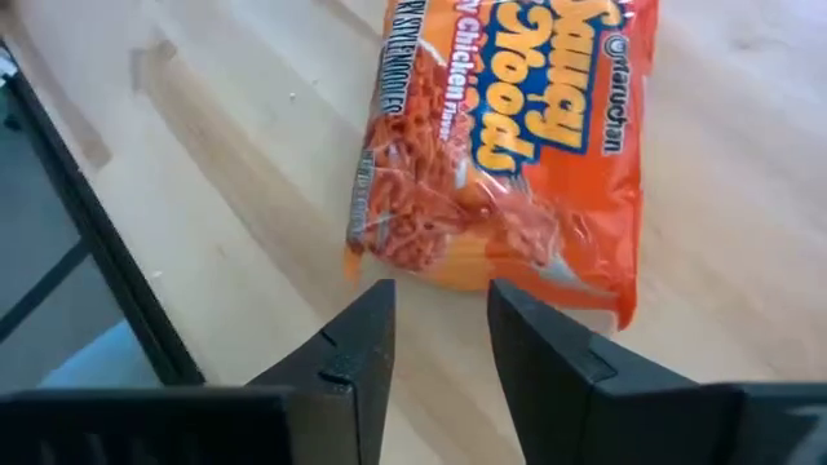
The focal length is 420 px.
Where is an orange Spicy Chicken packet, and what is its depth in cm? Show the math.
Location: (498, 186)
Edge pixels: (364, 144), (639, 164)
Size in pixels = √((639 − 364)² + (164 − 144)²) = 276 px
True size ≈ 10.1 cm
Distance = focal length × true size ÷ size in pixels = 420 × 10.1 ÷ 276 = 15.4 cm
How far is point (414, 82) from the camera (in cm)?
16.2
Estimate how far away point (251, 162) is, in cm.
22.8
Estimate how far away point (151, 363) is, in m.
0.214
